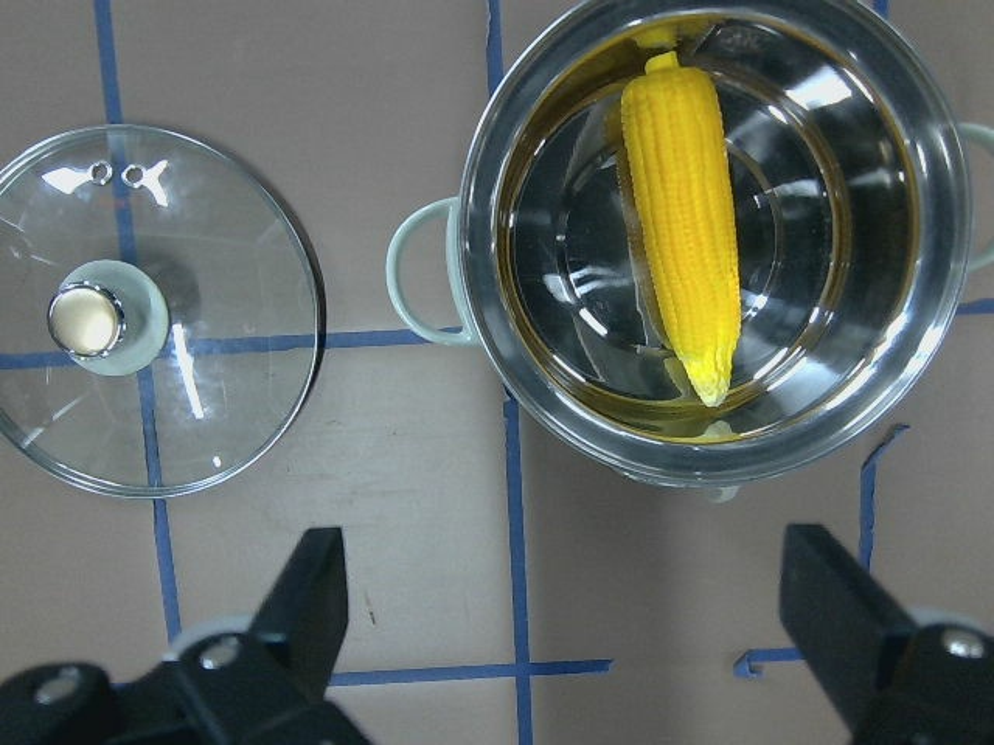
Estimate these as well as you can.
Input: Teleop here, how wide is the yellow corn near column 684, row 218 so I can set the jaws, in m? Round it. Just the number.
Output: 0.05
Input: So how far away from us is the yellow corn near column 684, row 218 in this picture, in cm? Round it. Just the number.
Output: 37
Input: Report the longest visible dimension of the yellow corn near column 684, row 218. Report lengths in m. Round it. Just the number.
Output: 0.19
